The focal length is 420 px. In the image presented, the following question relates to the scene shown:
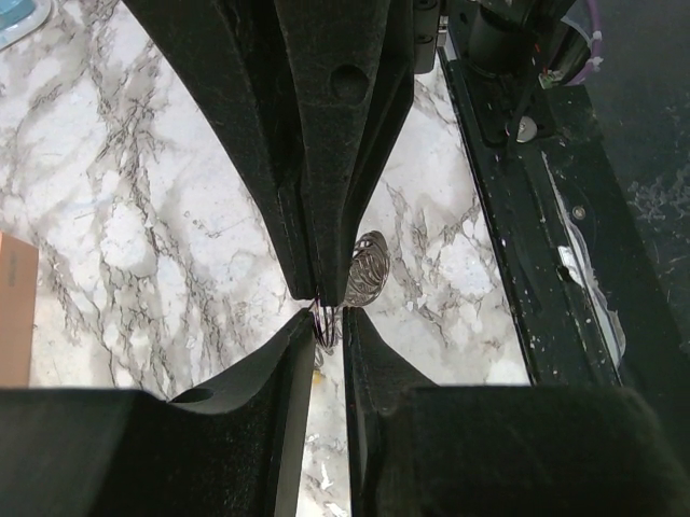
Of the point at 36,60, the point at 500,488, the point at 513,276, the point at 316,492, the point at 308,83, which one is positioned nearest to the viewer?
the point at 500,488

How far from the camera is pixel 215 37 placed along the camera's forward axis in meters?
0.079

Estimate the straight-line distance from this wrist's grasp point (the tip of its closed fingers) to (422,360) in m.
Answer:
0.221

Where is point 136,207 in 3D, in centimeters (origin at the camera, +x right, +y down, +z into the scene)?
(-20.3, -5.4, 40.2)

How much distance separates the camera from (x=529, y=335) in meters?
0.354

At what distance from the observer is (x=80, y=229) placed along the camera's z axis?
39.7 centimetres

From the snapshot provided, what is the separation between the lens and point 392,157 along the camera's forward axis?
409mm

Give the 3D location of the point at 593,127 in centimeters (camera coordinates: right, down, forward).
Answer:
(23.9, -13.4, 40.9)

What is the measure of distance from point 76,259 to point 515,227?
406 mm

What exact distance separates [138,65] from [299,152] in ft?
1.467

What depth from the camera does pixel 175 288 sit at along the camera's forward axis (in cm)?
37.6

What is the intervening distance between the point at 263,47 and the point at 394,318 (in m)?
0.295

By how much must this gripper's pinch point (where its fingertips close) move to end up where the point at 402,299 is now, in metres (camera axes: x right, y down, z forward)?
(0.054, 0.012, 0.217)

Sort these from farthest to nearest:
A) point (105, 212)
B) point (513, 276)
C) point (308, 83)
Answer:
point (105, 212)
point (513, 276)
point (308, 83)

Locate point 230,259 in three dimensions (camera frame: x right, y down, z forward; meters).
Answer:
(-0.108, -0.005, 0.383)

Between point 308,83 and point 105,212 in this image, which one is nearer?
point 308,83

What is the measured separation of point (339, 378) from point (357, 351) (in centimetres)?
25.9

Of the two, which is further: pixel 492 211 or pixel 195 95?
pixel 492 211

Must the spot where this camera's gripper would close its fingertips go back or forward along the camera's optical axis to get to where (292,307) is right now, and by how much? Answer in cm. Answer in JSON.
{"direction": "forward", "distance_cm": 21.8}

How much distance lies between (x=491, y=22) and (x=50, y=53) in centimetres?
46.8

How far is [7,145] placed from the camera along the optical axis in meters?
0.429

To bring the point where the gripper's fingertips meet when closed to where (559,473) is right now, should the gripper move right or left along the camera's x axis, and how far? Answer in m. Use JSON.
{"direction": "right", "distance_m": 0.022}

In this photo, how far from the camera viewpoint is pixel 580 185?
0.390 metres

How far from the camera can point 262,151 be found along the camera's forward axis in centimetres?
10.0

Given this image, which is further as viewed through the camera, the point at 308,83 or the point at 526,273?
the point at 526,273

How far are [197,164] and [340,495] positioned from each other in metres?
0.324

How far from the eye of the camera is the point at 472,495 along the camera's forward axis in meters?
0.029
